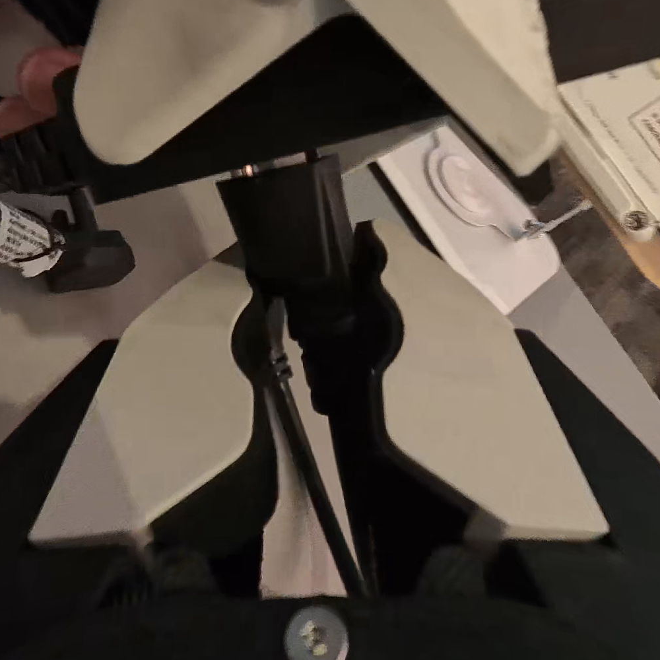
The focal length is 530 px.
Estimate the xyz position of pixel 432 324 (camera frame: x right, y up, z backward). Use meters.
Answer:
(0.019, 0.002, -0.098)

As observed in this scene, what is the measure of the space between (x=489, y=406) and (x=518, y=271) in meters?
0.424

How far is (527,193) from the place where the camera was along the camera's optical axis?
111mm

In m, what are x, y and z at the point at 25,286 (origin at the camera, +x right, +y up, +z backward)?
(-0.142, 0.023, -0.247)

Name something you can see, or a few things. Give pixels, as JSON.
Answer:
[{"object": "black moulded power-cord plug", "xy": [294, 240]}]

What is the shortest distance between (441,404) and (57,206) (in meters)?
0.245

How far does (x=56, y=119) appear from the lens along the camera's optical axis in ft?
0.335

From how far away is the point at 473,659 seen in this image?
0.174 feet

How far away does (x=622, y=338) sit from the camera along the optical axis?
6.724ft

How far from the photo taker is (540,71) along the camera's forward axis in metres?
0.058

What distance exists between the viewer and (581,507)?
0.228 ft

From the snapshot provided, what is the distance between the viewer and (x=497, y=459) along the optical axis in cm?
7.5

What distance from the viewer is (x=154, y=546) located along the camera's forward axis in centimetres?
6.7
